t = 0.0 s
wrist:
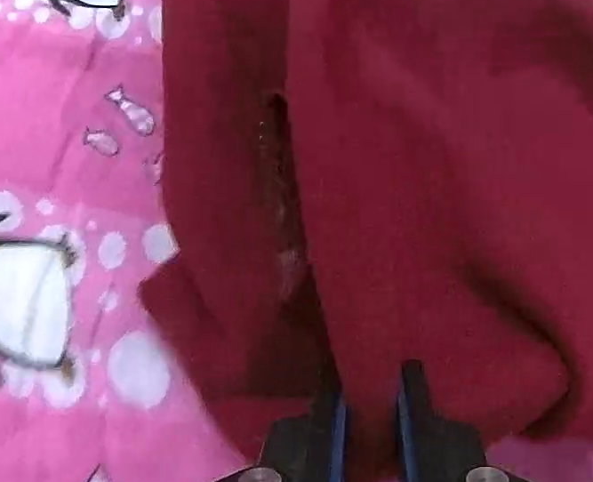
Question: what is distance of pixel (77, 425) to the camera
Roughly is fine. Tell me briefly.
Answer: Around 15cm.

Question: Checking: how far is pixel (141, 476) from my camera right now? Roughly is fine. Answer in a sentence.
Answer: It's about 15cm away.

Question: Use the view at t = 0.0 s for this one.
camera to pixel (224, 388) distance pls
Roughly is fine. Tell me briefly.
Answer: Depth: 16cm.

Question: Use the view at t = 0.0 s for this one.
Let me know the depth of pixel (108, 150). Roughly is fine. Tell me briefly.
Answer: Around 19cm.

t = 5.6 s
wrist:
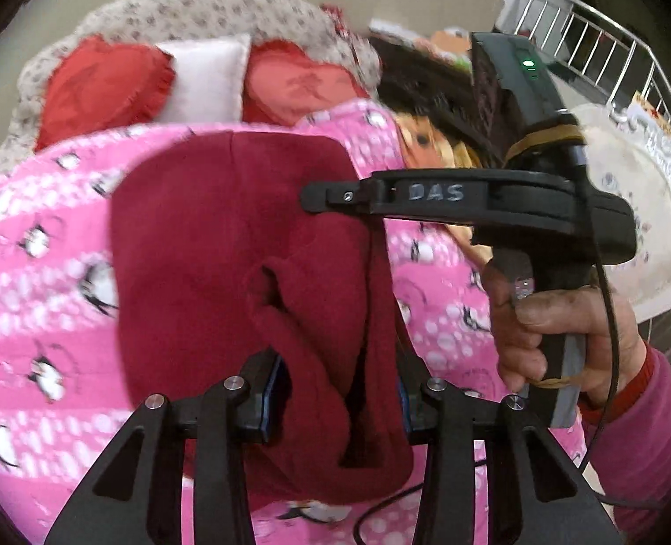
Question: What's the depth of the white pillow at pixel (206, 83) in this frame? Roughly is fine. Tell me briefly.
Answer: Roughly 48cm from the viewpoint.

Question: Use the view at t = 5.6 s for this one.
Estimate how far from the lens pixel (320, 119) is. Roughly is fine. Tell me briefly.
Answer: Looks like 48cm.

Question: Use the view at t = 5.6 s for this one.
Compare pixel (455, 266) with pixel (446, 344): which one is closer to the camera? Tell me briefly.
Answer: Closer: pixel (446, 344)

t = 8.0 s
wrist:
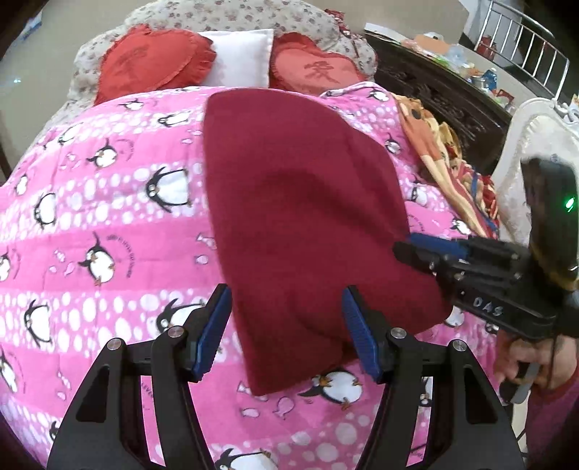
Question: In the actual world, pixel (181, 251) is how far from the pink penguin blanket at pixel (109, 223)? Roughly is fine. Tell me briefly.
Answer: Roughly 10cm.

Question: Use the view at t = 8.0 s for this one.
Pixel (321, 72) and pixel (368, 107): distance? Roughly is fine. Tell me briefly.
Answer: 37cm or so.

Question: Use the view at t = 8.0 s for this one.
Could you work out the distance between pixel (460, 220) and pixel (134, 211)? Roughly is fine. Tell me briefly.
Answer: Somewhere around 51cm.

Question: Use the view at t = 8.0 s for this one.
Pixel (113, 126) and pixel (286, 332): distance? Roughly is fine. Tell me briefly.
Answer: About 34cm apart.

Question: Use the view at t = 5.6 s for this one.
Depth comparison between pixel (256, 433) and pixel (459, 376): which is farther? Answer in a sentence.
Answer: Pixel (459, 376) is further.

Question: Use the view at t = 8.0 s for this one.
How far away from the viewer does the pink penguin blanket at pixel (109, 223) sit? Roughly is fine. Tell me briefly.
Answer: Estimated at 18cm.

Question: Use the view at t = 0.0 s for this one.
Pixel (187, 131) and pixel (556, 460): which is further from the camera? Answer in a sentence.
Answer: Pixel (556, 460) is farther.

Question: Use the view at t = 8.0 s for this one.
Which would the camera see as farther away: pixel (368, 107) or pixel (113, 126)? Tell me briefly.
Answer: Looks like pixel (368, 107).

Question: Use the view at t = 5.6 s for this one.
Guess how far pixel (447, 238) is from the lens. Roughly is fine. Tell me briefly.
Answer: Somewhere near 40cm.

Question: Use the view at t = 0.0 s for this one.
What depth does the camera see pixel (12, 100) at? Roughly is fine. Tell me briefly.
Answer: Looks like 18cm.

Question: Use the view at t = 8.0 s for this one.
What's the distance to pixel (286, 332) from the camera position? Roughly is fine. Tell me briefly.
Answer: 15cm.

